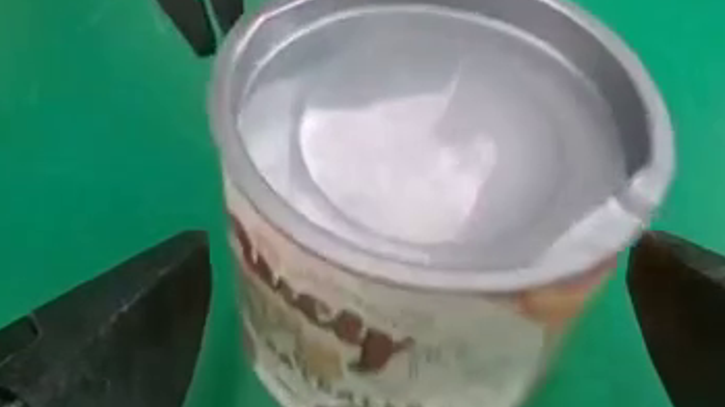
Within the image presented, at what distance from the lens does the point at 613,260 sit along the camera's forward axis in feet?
0.28

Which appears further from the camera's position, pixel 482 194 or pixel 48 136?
pixel 48 136

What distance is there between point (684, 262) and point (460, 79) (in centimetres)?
4.1

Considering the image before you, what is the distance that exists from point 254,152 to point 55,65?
10.6cm

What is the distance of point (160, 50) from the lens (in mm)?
178

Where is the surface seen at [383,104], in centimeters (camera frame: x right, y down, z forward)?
(0.3, -1.5, 10.0)

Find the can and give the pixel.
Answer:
(428,221)

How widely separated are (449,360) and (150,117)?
10.6 cm

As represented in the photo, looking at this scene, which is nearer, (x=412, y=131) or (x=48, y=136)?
(x=412, y=131)

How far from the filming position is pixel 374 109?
10.0 centimetres

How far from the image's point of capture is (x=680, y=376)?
0.310 feet

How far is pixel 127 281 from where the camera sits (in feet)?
0.28

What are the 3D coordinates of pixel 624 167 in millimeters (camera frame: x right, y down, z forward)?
(36, -5, 93)

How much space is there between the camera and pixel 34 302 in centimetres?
13.2

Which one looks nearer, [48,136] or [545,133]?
[545,133]

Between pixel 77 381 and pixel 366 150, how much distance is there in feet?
0.15

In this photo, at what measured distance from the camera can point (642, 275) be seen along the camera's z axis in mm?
104

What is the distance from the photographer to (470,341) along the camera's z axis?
85 millimetres
